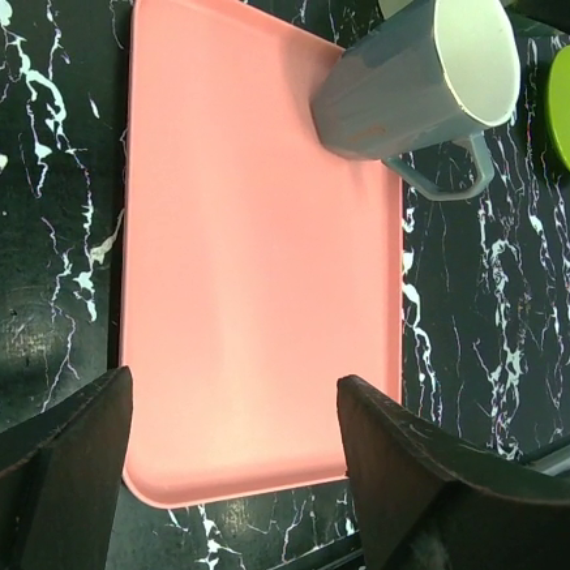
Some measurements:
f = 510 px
Panning which way, right or left, would be sensible if you want the mug centred in the shot?
Right.

Moving the handle which way, right or left, would make it more off-centre in the picture?
Right.

